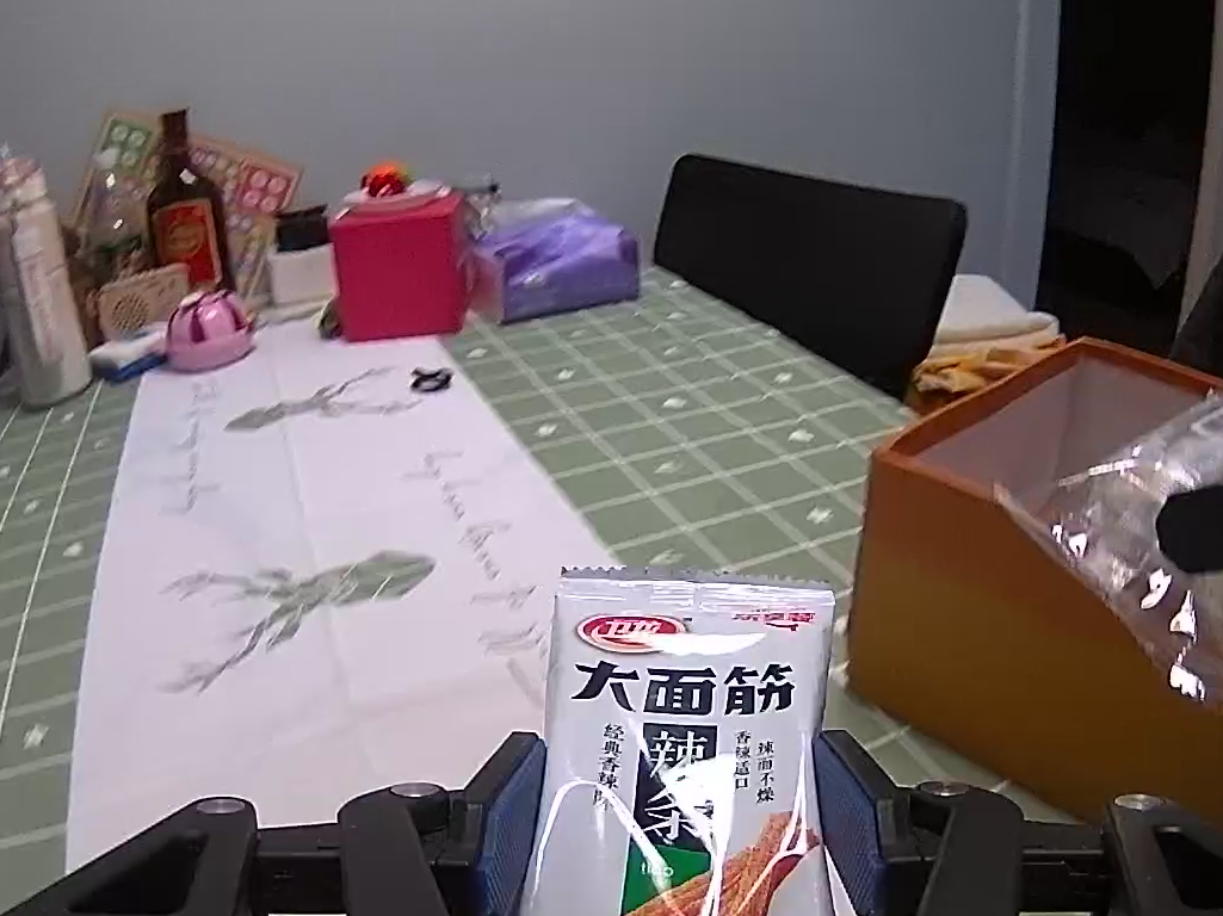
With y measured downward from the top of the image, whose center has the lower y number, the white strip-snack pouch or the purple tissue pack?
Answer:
the purple tissue pack
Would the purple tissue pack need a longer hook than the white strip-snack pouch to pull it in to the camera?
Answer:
yes
